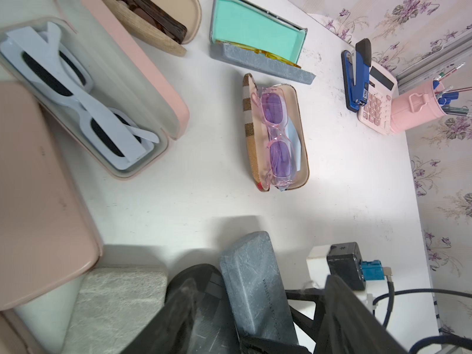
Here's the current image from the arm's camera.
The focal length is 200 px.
Prompt: Where is the teal case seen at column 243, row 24 left-right relative to the gripper fingers, and how far? Tell me briefly.
Response: I'd say 3.4 cm to the left.

Prompt: Robot self-check: advance 20 cm in gripper direction; still short of the teal case? (yes/no)
Response: yes

Prompt: Lateral shift needed to align the end effector with the lid seen at column 42, row 248? Reply in plain English.
Response: Roughly 18.2 cm to the left for the lid seen at column 42, row 248.

Prompt: If the hand keeps moving straight where it points, how far until the fingertips are level with the lid seen at column 42, row 248? Tell me briefly.
Response: It's 5.7 cm.

